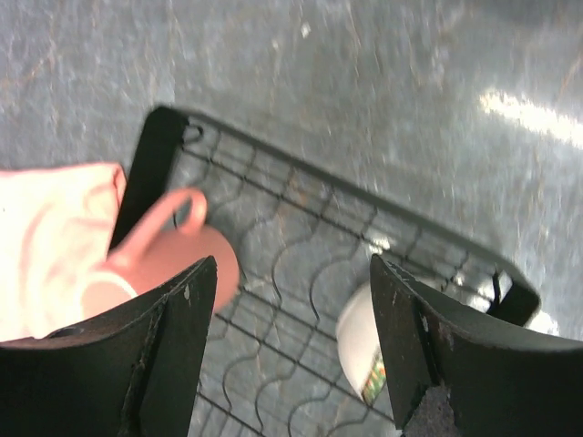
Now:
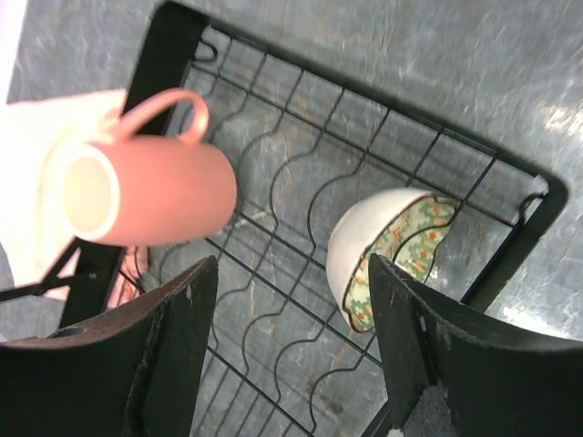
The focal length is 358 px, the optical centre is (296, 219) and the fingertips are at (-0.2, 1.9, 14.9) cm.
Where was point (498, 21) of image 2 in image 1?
[467, 119]
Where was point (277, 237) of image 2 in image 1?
[282, 310]
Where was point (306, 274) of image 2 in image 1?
[312, 341]
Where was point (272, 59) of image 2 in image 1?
[264, 154]
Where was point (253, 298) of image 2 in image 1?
[262, 362]
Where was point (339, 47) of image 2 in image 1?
[325, 133]
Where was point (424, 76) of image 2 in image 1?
[406, 163]
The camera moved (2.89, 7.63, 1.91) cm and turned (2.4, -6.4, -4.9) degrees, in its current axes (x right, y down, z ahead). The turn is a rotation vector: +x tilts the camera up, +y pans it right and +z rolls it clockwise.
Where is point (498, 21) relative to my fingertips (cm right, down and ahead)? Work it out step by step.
In image 1: (467, 119)
Lens distortion: small
With the camera's turn undone = (467, 119) rotated by (-2.4, 6.4, 4.9) degrees = (525, 147)
Shift in y = 147 - 21 = 126 px
Pixels from centre = 147 - 219 = -72 px
Depth = (focal length * move down - pixels from centre * move ahead) / shift = (358 * 7.63 - (-72) * 1.91) / 126 = (2731.54 - (-137.52)) / 126 = 2869.06 / 126 = 22.8 cm
Right of the camera ~ 13.1 cm
Down from the camera ~ -12.8 cm
Offset = (right, down, depth) - fingertips = (13.1, -12.8, 22.8) - (-0.2, 1.9, 14.9) = (13.3, -14.7, 7.9) cm
Between the fingers? no
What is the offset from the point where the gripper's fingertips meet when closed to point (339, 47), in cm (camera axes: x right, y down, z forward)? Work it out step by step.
In image 1: (325, 133)
Lens distortion: small
With the camera's turn undone = (325, 133) rotated by (-2.4, 6.4, 4.9) degrees = (372, 152)
Shift in y = 152 - 47 = 105 px
Pixels from centre = 152 - 219 = -67 px
Depth = (focal length * move down - pixels from centre * move ahead) / shift = (358 * 7.63 - (-67) * 1.91) / 105 = (2731.54 - (-127.97)) / 105 = 2859.51 / 105 = 27.2 cm
Right of the camera = (x - centre x) * depth / focal length = (339 - 296) * 27.2 / 358 = 3.3 cm
Down from the camera = (y - centre y) * depth / focal length = (47 - 219) * 27.2 / 358 = -13.1 cm
Offset = (right, down, depth) - fingertips = (3.3, -13.1, 27.2) - (-0.2, 1.9, 14.9) = (3.5, -15.0, 12.3) cm
Between the fingers? no
